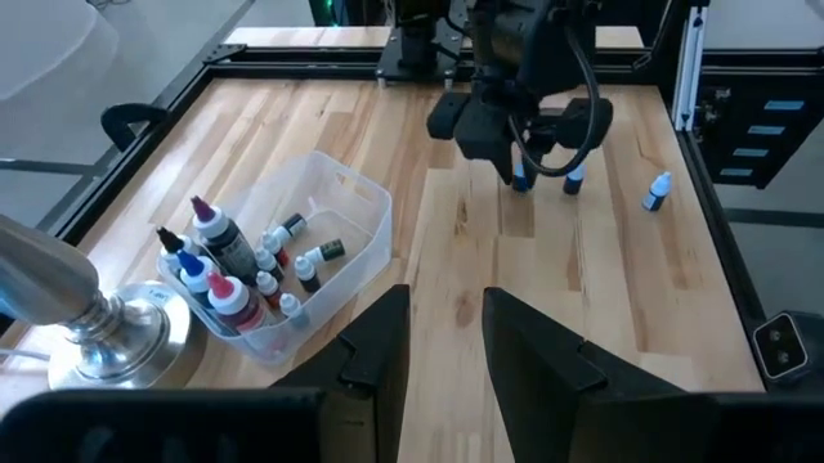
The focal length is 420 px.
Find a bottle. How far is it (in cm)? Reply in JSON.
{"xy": [224, 239], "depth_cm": 38.0}
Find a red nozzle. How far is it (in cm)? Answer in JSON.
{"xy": [222, 287], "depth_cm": 32.5}
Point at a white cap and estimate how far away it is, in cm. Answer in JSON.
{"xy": [267, 283], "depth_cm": 39.8}
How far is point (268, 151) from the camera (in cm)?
59.9
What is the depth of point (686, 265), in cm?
43.1
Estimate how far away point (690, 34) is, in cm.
54.3
